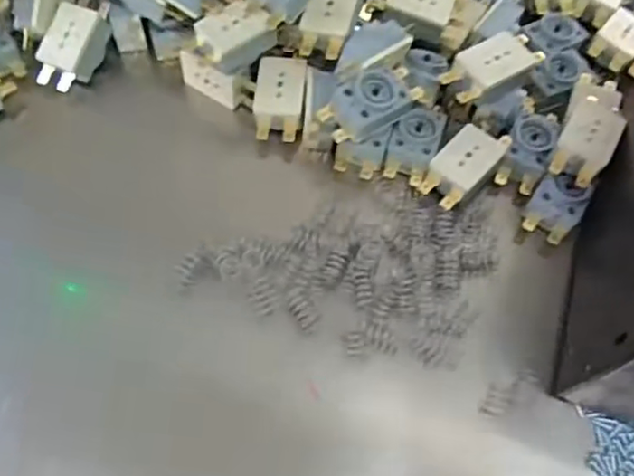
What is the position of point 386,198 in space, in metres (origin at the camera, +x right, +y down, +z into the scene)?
(0.039, -0.022, 0.335)

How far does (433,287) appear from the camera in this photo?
0.303 meters

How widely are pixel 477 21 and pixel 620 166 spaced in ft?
0.419

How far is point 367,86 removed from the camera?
0.313 metres

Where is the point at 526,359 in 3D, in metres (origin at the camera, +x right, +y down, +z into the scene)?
(0.105, 0.061, 0.301)

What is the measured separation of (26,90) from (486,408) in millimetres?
312

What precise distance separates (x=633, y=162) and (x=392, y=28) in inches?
5.76

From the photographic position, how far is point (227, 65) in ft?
1.083

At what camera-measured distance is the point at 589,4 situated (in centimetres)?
39.4

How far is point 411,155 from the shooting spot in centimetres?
32.9

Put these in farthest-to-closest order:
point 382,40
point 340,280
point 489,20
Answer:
point 489,20, point 382,40, point 340,280

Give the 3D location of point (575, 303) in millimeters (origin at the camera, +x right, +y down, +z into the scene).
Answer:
(132, 34, 307)

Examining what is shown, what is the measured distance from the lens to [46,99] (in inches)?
14.30

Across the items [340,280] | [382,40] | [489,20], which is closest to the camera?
[340,280]

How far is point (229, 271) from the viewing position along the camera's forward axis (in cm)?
29.0

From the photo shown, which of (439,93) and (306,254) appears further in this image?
(439,93)

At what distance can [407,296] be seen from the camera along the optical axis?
0.300 metres

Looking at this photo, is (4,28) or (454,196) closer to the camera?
(454,196)

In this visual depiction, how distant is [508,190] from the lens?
0.345m

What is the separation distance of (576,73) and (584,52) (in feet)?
0.084

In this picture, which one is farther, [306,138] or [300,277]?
[306,138]

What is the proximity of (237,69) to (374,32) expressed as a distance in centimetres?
7.9

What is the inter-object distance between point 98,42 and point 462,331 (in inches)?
10.36
